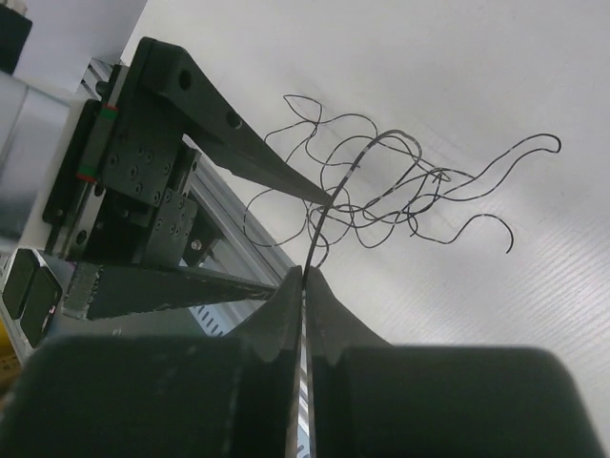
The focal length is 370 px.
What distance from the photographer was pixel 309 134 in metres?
0.415

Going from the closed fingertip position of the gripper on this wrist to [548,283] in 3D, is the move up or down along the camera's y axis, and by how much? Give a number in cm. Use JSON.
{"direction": "down", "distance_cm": 2.4}

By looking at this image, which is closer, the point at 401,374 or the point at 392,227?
the point at 401,374

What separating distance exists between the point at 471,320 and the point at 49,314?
0.701 m

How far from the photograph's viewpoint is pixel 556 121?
30.1cm

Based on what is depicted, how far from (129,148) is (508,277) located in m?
0.308

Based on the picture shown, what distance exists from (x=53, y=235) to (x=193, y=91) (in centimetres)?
7.8

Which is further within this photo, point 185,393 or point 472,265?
point 472,265

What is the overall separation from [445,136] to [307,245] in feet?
0.589

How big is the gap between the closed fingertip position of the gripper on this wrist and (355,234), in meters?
0.245

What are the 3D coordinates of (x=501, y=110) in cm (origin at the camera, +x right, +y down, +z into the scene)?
(17.0, -10.8, 32.1)

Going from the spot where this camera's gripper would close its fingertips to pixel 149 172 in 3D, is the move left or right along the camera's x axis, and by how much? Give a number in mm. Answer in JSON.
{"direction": "left", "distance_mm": 66}

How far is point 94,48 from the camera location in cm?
60.7

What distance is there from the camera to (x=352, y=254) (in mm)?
390

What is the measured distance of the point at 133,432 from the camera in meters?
0.028

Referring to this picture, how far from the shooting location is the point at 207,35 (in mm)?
490

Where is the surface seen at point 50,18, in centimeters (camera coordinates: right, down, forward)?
(-37.6, -31.6, 54.2)

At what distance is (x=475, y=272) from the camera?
332 millimetres

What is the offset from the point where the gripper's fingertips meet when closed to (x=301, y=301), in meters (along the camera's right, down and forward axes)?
(0.000, 0.002, -0.044)

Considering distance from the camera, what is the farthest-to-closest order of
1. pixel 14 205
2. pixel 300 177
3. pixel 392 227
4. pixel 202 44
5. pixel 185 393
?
pixel 202 44 > pixel 392 227 > pixel 300 177 > pixel 14 205 > pixel 185 393

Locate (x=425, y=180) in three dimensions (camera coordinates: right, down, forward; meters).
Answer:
(0.114, -0.051, 0.353)

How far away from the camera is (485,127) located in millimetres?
327

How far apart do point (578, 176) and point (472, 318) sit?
14.5 cm

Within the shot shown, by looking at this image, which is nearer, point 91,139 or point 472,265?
point 91,139

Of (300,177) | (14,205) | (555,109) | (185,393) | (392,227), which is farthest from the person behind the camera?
(392,227)

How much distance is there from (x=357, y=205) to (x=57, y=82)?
56.3 centimetres

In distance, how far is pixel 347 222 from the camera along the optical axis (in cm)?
39.3
